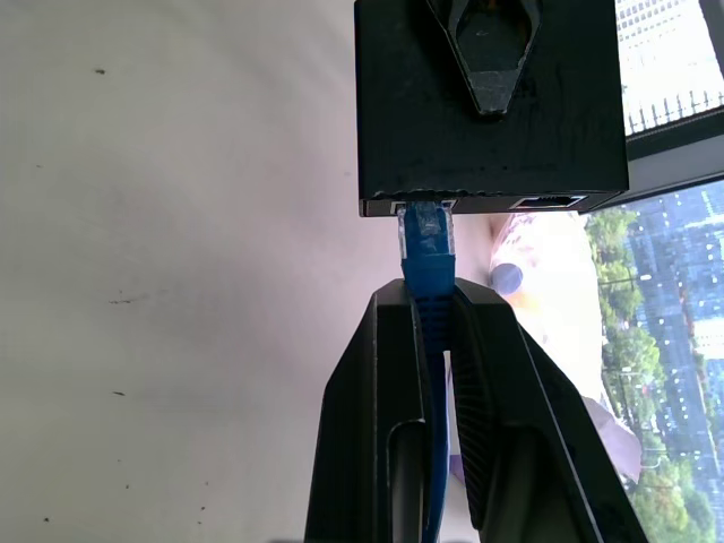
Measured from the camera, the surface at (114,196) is 15.4cm away.
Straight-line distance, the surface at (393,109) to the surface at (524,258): 39.6cm.
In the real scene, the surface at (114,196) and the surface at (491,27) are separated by 13.2cm, point to point.
